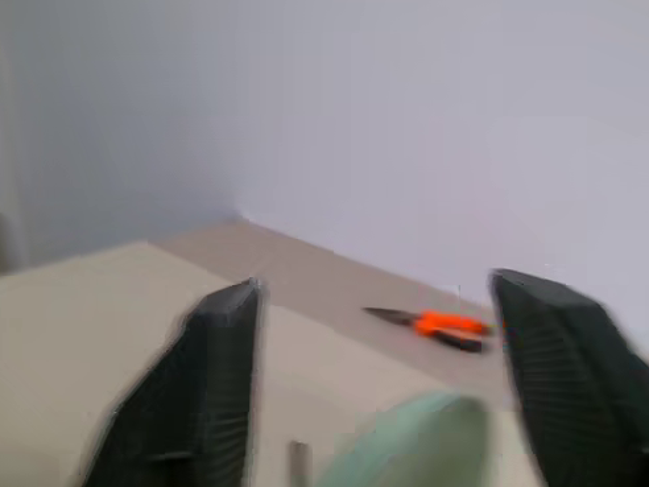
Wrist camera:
**Question:** For this photo, is the surface at x=118, y=424 or the surface at x=251, y=300 closer to the camera?
**Answer:** the surface at x=118, y=424

**Question:** How far do you reckon the surface at x=251, y=300 is from the surface at x=447, y=335? (in cm)
**Answer:** 55.0 centimeters

**Question:** The surface at x=588, y=350 closer than 4 centimeters to the lens? (Y/N)
**Answer:** N

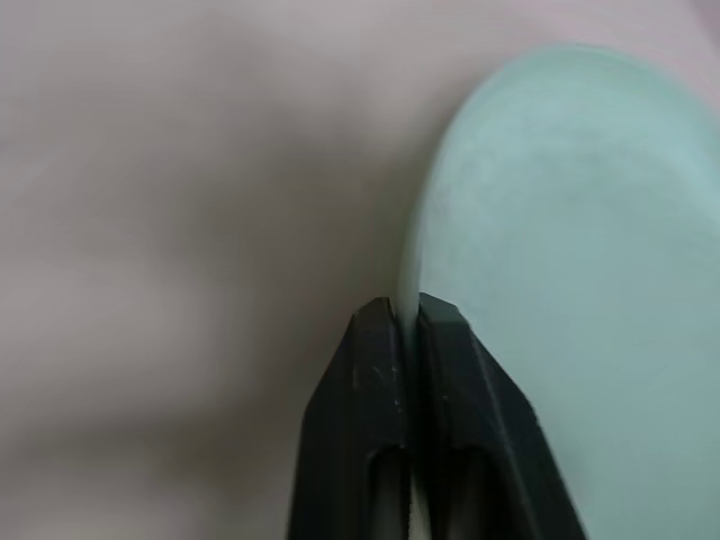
**Question:** For this photo, is the surface at x=543, y=204 or the surface at x=345, y=206 closer to the camera?
**Answer:** the surface at x=345, y=206

**Question:** How far do you reckon the surface at x=316, y=107 is from the surface at x=543, y=204? (in cm)
**Answer:** 7.6 centimeters

**Question:** The surface at x=316, y=107 closer than 30 centimeters to the lens? (Y/N)
**Answer:** Y

